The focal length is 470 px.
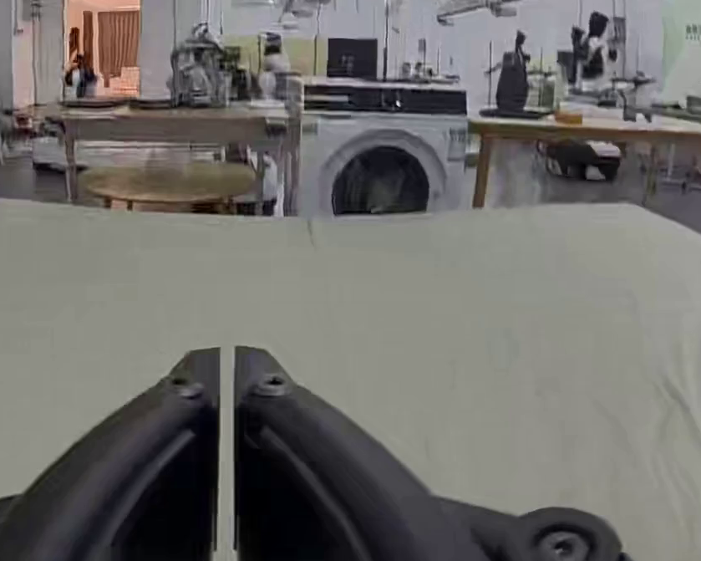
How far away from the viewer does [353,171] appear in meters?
1.619

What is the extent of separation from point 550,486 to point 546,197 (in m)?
4.149

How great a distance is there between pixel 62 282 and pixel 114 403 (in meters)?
0.302

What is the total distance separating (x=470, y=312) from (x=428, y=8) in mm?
8386

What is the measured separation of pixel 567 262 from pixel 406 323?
423 mm

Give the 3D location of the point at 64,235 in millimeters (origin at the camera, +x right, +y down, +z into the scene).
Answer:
(-539, -64, 796)

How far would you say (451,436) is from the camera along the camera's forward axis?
48.5 centimetres

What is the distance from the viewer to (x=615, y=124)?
183.8cm

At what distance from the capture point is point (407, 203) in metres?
1.729

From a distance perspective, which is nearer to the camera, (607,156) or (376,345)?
(376,345)

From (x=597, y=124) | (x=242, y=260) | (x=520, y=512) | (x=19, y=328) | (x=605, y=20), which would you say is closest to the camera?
(x=520, y=512)

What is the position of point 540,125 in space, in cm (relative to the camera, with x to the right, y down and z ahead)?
(73.7, -52.3, 167.4)

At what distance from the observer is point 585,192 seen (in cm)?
415.4

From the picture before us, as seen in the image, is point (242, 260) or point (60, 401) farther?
point (242, 260)

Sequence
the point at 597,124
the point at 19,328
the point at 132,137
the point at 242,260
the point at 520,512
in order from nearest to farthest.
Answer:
the point at 520,512, the point at 19,328, the point at 242,260, the point at 132,137, the point at 597,124

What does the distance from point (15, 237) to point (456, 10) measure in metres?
8.383

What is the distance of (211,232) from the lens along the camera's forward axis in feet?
3.055

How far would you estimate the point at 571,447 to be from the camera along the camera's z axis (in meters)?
0.469

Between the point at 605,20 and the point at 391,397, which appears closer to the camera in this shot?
the point at 391,397

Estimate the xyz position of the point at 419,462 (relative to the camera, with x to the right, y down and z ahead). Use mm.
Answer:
(72, 175, 448)

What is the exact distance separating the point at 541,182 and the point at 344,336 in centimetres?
465.1

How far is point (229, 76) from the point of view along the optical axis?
163.2cm

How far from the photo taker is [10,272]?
0.620 metres
